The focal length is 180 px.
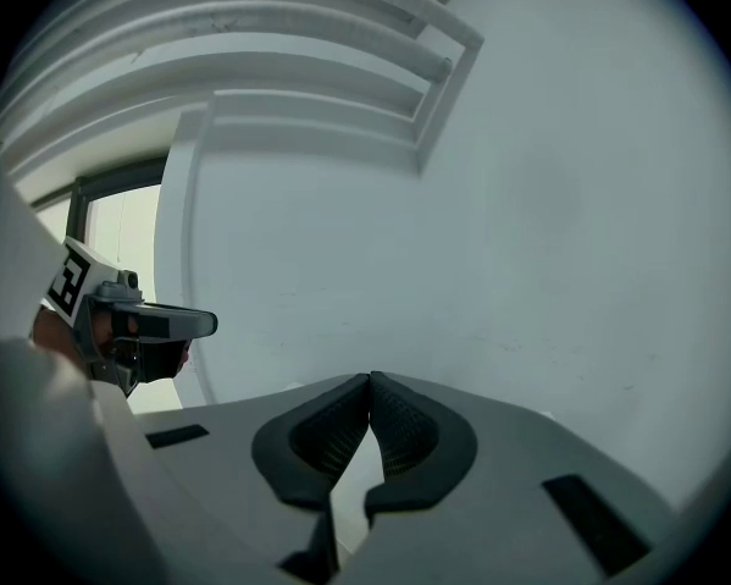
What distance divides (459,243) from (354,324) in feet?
1.636

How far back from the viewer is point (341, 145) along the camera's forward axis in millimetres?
624

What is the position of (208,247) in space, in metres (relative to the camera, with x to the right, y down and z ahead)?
(-0.515, -0.139, 0.490)

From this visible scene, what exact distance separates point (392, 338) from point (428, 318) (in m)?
0.204

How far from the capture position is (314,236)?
623 millimetres

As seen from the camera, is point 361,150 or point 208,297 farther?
point 361,150

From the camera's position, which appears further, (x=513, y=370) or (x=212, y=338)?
(x=212, y=338)

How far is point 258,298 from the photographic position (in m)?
0.572

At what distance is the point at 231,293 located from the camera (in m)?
0.535

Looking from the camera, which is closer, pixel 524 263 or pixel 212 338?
pixel 524 263

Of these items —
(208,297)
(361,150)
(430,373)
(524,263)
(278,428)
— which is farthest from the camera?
(430,373)

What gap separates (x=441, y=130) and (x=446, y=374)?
106.4 cm

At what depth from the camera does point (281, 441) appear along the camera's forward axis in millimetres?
48

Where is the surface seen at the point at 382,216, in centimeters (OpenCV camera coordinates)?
(6.9, -31.0, 71.5)

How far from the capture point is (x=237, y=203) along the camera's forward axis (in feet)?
1.680

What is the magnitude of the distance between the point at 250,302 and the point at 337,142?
27.49 inches

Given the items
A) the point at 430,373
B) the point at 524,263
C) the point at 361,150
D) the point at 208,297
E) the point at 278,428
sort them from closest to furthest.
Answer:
the point at 278,428 < the point at 524,263 < the point at 208,297 < the point at 361,150 < the point at 430,373

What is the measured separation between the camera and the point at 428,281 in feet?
2.599

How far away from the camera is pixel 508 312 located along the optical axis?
470mm

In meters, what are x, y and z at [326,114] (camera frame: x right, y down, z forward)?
(-0.177, -0.755, 0.583)

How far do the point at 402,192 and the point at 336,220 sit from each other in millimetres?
337

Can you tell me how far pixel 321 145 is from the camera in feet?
1.954

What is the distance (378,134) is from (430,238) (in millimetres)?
543
